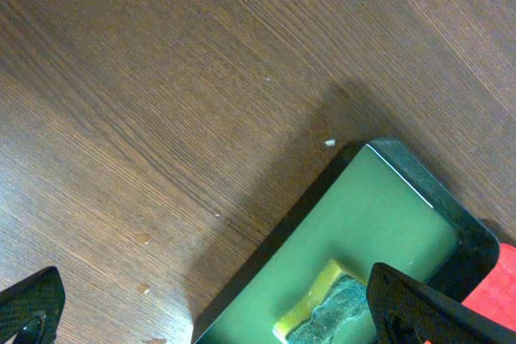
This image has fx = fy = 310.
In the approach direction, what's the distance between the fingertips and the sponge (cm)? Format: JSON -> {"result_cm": 13.8}
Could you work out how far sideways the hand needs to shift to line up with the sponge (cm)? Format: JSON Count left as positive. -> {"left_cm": -11.0}
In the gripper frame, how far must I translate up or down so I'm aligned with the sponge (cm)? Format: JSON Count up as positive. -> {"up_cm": -16.9}
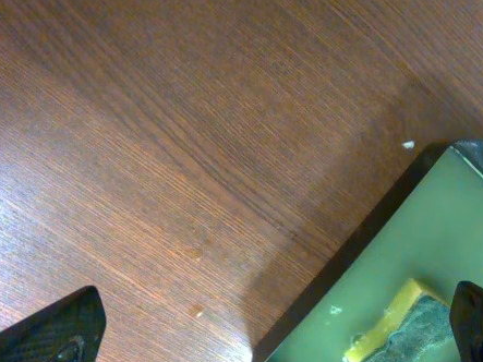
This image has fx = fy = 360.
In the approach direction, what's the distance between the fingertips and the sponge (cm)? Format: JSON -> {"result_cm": 13.8}
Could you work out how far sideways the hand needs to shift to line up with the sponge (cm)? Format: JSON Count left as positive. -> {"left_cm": -11.1}
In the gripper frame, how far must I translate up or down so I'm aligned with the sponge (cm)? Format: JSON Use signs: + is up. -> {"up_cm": -16.9}
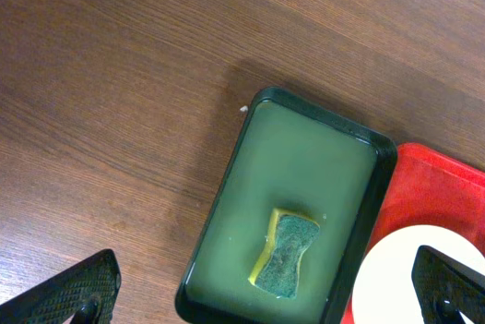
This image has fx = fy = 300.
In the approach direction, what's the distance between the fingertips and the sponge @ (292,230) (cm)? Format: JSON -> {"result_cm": 20.2}
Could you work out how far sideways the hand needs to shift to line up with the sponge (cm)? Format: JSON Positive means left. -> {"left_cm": -2.8}
